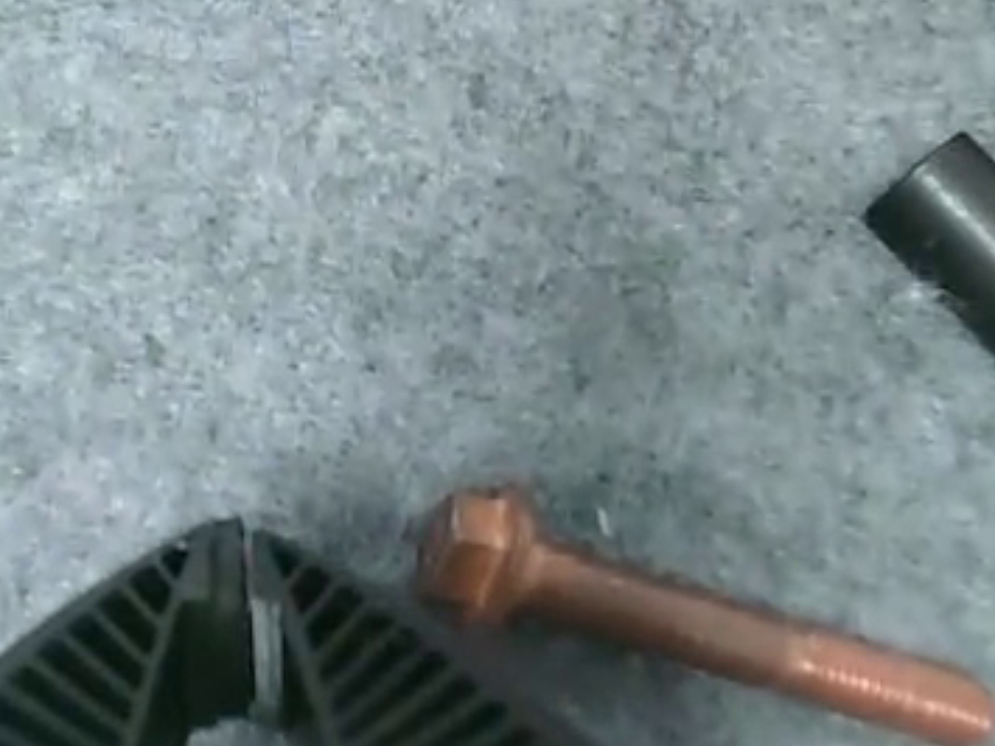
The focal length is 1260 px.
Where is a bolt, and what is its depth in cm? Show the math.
Location: (693, 632)
Opposite edges: (425, 540), (984, 685)
Span in the image = √((984 − 425)² + (685 − 540)²) = 577 px
True span ≈ 7.4 cm
Distance = focal length × true span ÷ span in the image = 1260 × 7.4 ÷ 577 = 16.2 cm
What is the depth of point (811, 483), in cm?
17.6
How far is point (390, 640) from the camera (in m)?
0.11
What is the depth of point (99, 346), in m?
0.17
